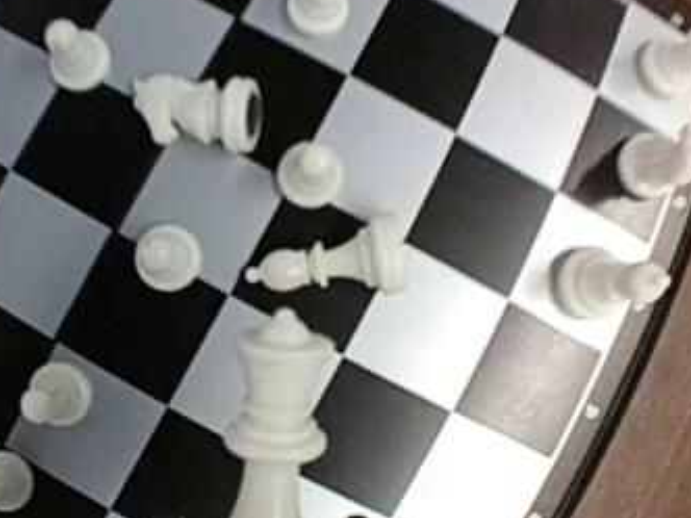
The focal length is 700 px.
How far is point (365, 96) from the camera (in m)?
0.177
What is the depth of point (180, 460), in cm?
16.3
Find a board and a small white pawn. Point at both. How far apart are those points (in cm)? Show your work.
Board: pixel (475, 94), depth ~ 17.7 cm
Small white pawn: pixel (78, 50), depth ~ 16.7 cm
Offset across the image ~ 10.2 cm
Depth offset = 17.7 - 16.7 = 1.0 cm
Distance = sqrt(offset across the image**2 + depth offset**2) = sqrt(10.2**2 + 1.0**2) = 10.2 cm
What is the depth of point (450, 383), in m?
0.166
